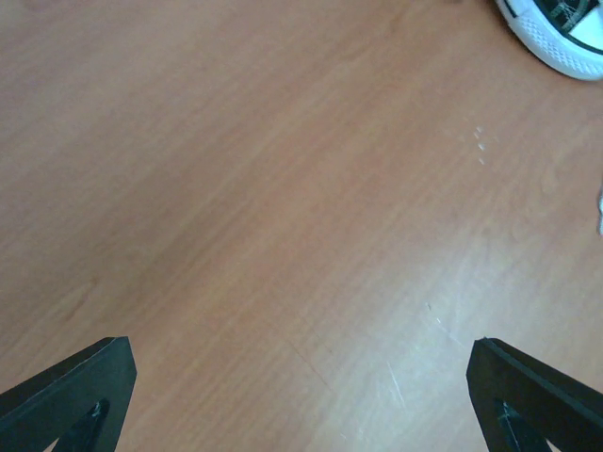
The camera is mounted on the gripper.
The white sole near (580, 63) to the right of the gripper?
Options: Yes | No
=> Yes
If the shoe near (562, 30) is moved to line up with the still gripper, must that move be to the right?
Options: No | Yes
=> No
robot gripper, reach the white sole near (580, 63): which vertical image direction?
Options: up | down
=> up
